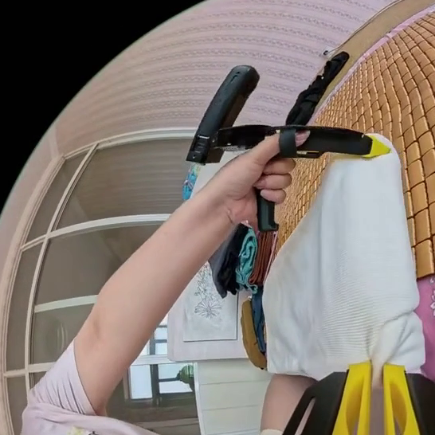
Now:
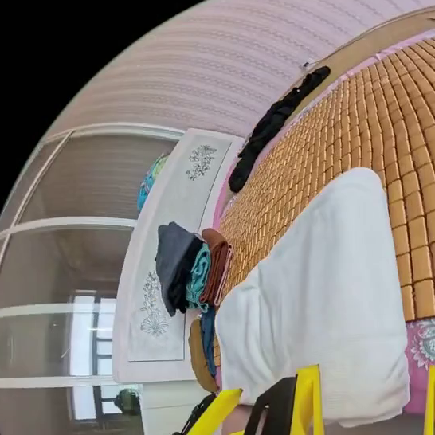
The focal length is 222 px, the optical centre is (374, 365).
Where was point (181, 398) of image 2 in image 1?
[233, 375]
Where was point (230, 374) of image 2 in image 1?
[273, 345]
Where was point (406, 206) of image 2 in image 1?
[423, 164]
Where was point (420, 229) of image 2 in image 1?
out of view
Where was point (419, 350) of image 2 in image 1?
out of view
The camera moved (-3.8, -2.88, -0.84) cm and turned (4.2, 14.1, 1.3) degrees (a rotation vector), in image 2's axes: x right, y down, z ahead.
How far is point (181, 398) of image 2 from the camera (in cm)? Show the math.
In image 1: (233, 375)
Lens distortion: too large to triangulate
Depth ≈ 101.1 cm
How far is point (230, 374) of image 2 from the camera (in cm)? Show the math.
In image 1: (273, 345)
Lens distortion: too large to triangulate
Depth ≈ 46.0 cm
